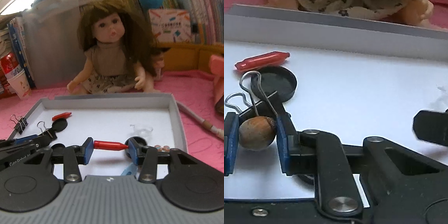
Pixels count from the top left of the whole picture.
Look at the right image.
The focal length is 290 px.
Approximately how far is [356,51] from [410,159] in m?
0.188

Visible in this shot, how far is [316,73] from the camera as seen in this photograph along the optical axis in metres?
0.236

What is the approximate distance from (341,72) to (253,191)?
0.128 meters

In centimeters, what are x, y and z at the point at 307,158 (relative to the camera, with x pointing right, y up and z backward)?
(-1.0, -1.7, -10.6)

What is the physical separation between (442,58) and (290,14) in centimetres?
17.1

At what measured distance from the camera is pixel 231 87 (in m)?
0.200

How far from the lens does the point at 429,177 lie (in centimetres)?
7.8

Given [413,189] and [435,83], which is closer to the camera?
[413,189]

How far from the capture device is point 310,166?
0.353 ft

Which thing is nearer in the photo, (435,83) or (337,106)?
(337,106)

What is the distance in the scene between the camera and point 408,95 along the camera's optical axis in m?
0.250

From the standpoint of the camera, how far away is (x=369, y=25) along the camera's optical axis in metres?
0.252

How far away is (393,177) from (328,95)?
0.487 ft

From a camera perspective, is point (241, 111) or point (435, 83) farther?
point (435, 83)

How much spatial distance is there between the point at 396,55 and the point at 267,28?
0.128 meters

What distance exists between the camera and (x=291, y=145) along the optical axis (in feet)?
0.363

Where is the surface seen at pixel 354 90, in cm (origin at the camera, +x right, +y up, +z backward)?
(1.5, 1.7, -23.5)

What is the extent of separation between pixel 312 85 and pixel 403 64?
101 mm

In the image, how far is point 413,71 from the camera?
0.900 feet

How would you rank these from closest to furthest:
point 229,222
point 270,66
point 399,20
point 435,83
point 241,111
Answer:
point 229,222 → point 241,111 → point 270,66 → point 435,83 → point 399,20

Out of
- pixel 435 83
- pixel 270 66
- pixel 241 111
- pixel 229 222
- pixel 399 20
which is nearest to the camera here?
pixel 229 222

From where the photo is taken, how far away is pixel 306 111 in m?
0.207

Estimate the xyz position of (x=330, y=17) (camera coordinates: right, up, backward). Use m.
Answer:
(-0.003, 0.079, -0.239)
